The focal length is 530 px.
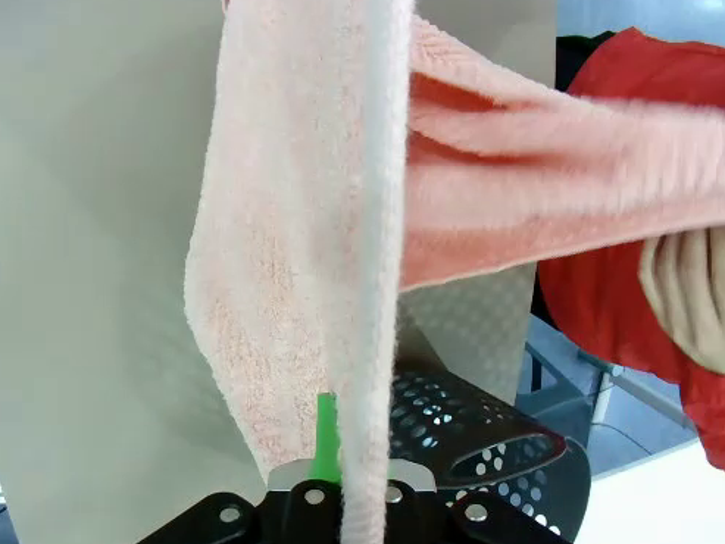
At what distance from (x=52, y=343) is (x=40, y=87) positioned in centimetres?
22.9

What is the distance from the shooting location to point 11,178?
380mm

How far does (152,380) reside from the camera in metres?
0.47

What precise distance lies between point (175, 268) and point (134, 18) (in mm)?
223

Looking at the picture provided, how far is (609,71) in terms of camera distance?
18.93 inches

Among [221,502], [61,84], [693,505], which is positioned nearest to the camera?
[221,502]

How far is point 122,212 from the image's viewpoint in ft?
1.39

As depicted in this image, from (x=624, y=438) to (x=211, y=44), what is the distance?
2.31m

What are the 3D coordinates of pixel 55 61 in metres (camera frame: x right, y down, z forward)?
(-0.255, -0.181, 0.371)

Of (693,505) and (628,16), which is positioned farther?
(628,16)

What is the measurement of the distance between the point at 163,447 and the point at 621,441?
2166 millimetres

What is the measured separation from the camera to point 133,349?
453 millimetres

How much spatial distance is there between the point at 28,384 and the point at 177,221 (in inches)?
8.43

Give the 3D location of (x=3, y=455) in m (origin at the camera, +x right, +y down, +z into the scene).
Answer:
(-0.359, 0.182, 0.426)

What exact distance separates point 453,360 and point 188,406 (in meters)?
0.28

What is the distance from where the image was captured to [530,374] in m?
1.58

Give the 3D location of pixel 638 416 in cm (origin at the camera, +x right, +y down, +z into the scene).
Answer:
(123.5, 62.6, 208.6)

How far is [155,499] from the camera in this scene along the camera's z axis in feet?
1.62

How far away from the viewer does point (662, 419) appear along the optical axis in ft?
6.75

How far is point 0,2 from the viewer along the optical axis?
33.9cm

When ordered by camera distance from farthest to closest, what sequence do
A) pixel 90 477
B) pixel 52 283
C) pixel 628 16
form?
pixel 628 16 → pixel 90 477 → pixel 52 283

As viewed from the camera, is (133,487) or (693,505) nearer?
(133,487)

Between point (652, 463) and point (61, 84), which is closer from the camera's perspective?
point (61, 84)
